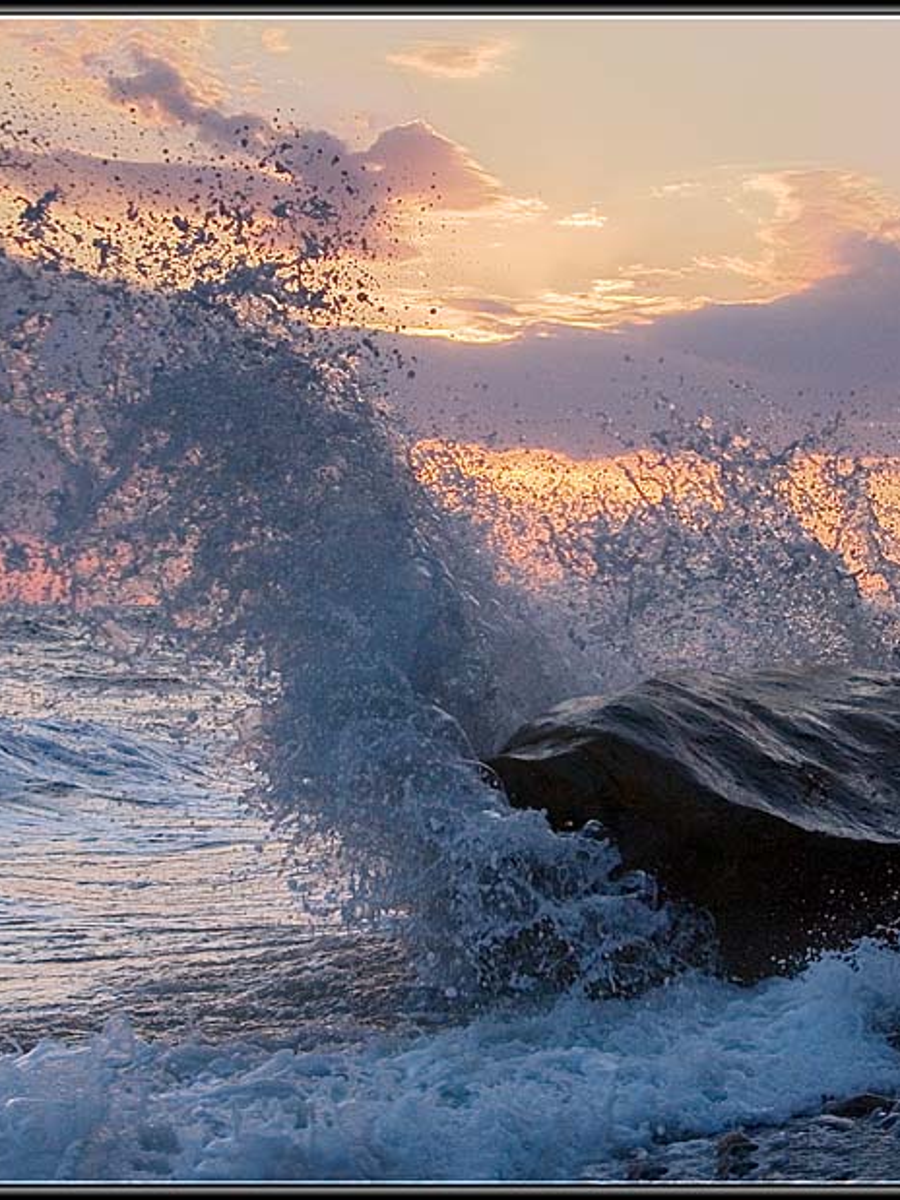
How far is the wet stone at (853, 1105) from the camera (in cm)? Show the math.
Edge pixels: (822, 1113), (890, 1098)
Actual span ≈ 18.0 cm
Apparent span = sqrt((890 - 822)^2 + (1113 - 1098)^2) = 70 px
Focal length ≈ 1510 px
Depth = focal length * actual span / apparent span = 1510 * 18.0 / 70 = 388.3 cm
